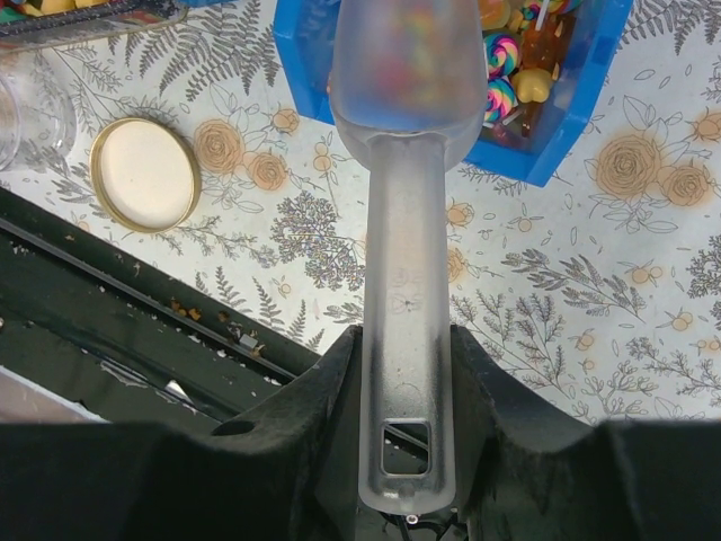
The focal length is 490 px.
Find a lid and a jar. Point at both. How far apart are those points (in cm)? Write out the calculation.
Lid: at (144, 175), depth ≈ 37.0 cm
Jar: at (2, 121), depth ≈ 37.3 cm
Gap in the image plane ≈ 12.0 cm
Depth gap = 37.3 - 37.0 = 0.3 cm
Straight-line distance = √(gap in the image plane² + depth gap²) = √(12.0² + 0.3²) = 12.0 cm
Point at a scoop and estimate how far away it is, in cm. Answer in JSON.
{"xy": [407, 95], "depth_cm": 14.7}
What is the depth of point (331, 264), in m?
0.37
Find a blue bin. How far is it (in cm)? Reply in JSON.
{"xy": [304, 25], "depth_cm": 23.1}
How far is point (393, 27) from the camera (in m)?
0.14
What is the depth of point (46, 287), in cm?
41.1
